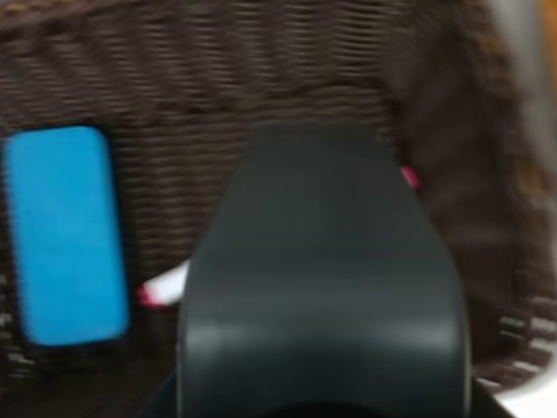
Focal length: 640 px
farther from camera (the blue eraser at column 63, row 234 vs the spot at pixel column 287, row 387) = blue eraser at column 63, row 234
the spot at pixel column 54, row 295 distance from viewpoint (meters) = 0.33
d_depth(the red-capped marker at column 164, row 285, the spot at pixel column 236, row 313) (meters) = 0.25
depth reading for the spot at pixel column 217, row 331 (meters) = 0.08
the spot at pixel column 244, row 294 range from camera (meters) = 0.08
the spot at pixel column 73, row 22 depth estimate (meters) = 0.28
the spot at pixel column 178, row 216 range from camera (meters) = 0.34
